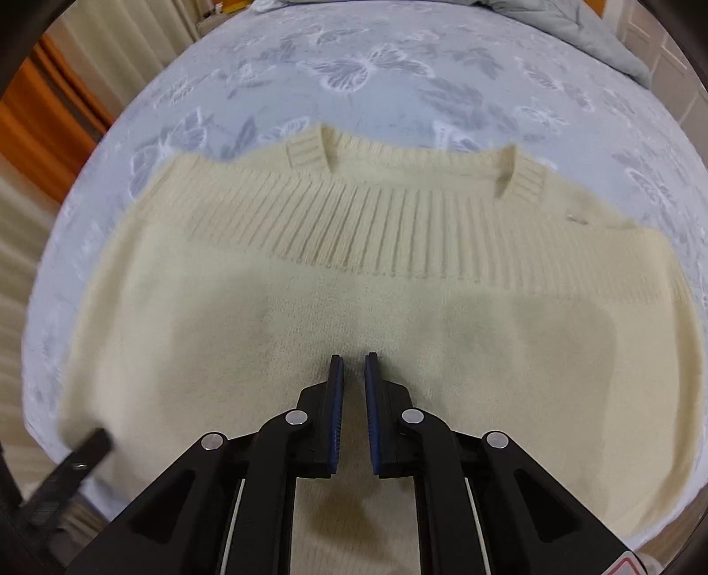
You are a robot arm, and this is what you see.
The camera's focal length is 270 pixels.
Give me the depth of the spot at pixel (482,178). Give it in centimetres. ~16.6cm
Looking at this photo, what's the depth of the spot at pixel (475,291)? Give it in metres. ~0.134m
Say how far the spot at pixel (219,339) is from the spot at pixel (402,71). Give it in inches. ~12.7in
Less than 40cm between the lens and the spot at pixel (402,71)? Yes
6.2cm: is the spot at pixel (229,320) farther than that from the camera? Yes
